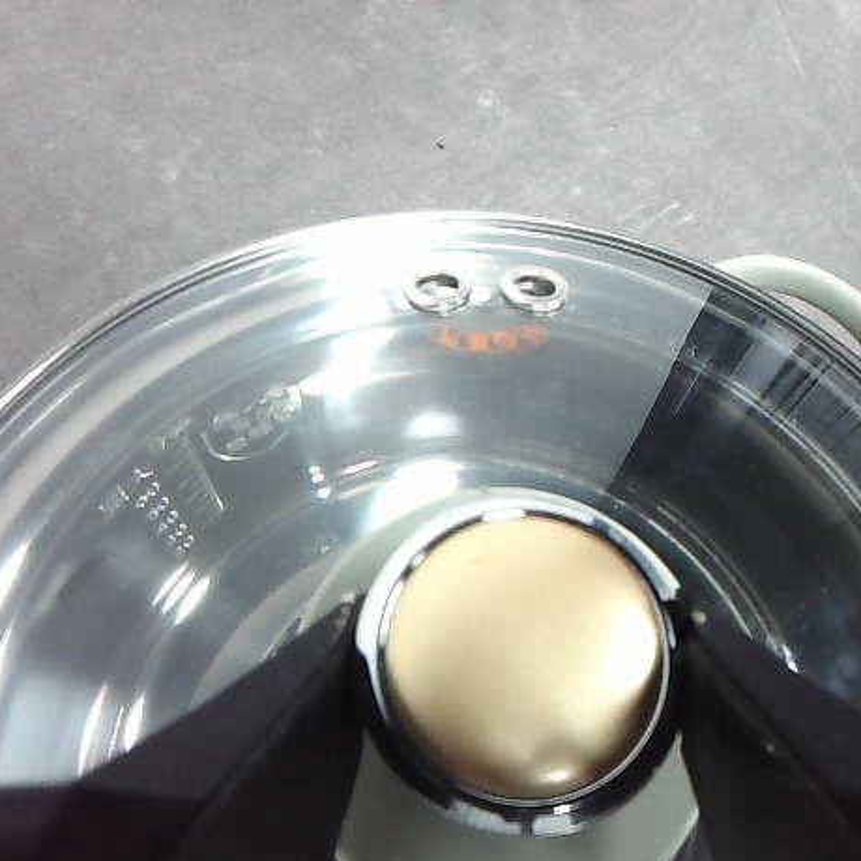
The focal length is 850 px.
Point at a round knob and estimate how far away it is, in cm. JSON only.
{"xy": [525, 646], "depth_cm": 10.9}
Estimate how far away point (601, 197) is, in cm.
40.9
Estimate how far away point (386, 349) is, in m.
0.21
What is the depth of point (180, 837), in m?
0.07
